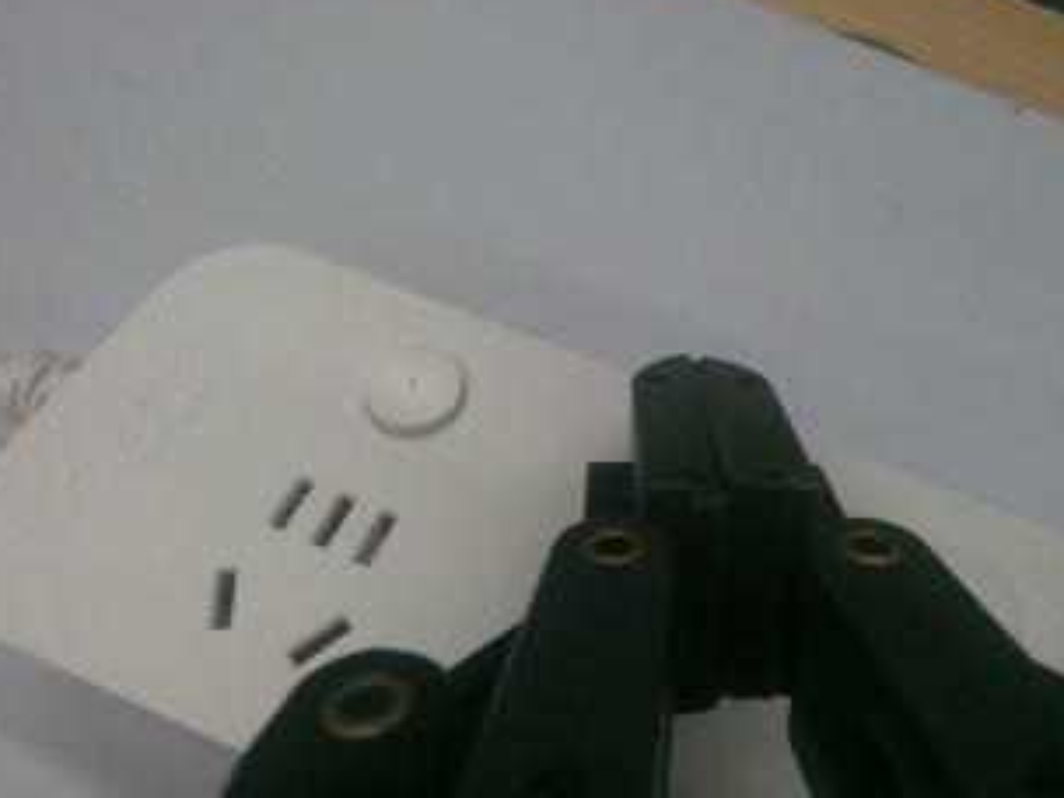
> In this image, is the round button at (414, 383) narrower than 3 cm?
[A] No
[B] Yes
[B] Yes
> How far back from the lens is the round button at (414, 383)?
[A] 5.3 cm
[B] 11.1 cm
[C] 7.7 cm
[B] 11.1 cm
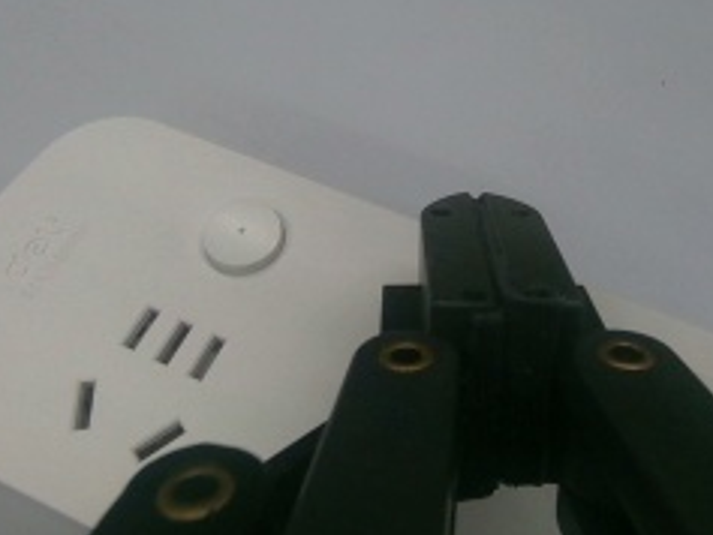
> How far back from the lens is the round button at (242, 238)?
[A] 19.8 cm
[B] 11.6 cm
[B] 11.6 cm
